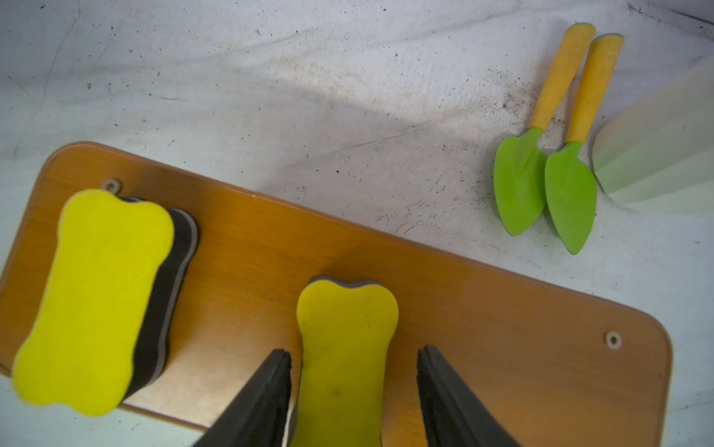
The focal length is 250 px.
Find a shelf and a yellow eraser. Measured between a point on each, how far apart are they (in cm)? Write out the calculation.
Shelf: at (502, 329), depth: about 11.4 cm
Yellow eraser: at (346, 317), depth: about 9.2 cm
Offset across the image: about 7.2 cm
Depth offset = 11.4 - 9.2 = 2.2 cm
Distance = sqrt(offset across the image^2 + depth offset^2) = sqrt(7.2^2 + 2.2^2) = 7.5 cm
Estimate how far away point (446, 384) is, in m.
0.074
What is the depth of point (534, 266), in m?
0.267
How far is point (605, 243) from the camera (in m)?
0.273
